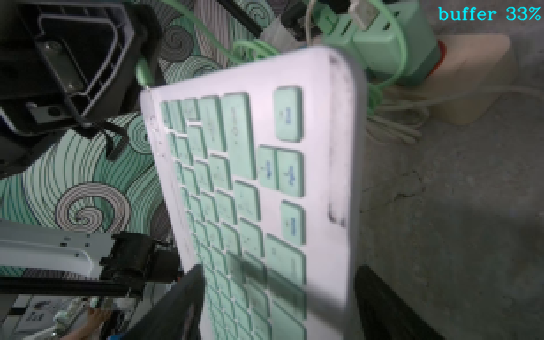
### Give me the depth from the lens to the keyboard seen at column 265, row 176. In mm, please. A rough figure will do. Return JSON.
{"result_mm": 66}

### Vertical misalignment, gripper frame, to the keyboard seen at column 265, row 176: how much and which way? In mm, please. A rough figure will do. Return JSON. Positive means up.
{"up_mm": 56}

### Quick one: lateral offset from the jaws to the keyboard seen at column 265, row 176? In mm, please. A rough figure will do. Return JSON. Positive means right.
{"right_mm": -4}

